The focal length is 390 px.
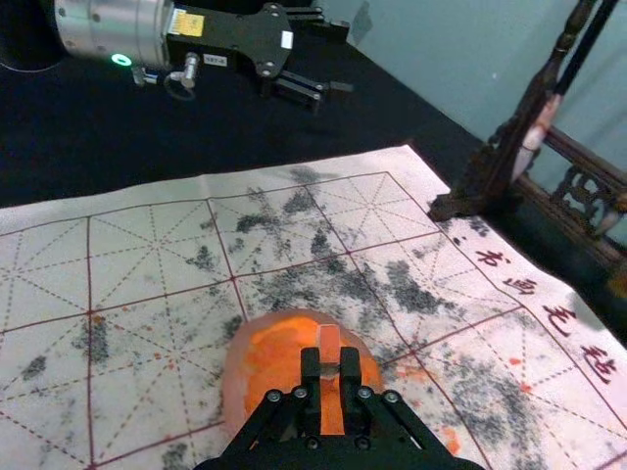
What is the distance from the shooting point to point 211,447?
20.7cm

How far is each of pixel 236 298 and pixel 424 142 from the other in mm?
321

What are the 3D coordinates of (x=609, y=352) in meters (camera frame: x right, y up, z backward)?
(0.210, -0.082, -0.268)

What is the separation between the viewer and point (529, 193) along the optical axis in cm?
31.8

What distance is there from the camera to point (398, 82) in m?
0.618

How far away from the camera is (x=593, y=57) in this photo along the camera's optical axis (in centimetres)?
36.4

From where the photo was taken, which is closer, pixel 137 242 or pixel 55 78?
pixel 137 242

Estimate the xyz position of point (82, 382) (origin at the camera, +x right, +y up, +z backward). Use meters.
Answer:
(-0.135, -0.087, -0.225)

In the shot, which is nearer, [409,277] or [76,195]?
[409,277]

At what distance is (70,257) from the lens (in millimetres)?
291

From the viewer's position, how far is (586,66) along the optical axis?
1.216 ft

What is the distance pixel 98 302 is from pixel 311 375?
0.192 m

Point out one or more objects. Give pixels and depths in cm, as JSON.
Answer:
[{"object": "block", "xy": [330, 341], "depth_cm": 15.5}, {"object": "ink dish", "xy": [236, 387], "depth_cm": 21.8}]

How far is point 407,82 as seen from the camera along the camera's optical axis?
24.13 inches

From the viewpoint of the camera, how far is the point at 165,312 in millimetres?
266

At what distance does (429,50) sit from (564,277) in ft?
1.275

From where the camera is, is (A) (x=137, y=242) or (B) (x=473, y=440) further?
(A) (x=137, y=242)

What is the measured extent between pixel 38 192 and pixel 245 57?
22.0 centimetres
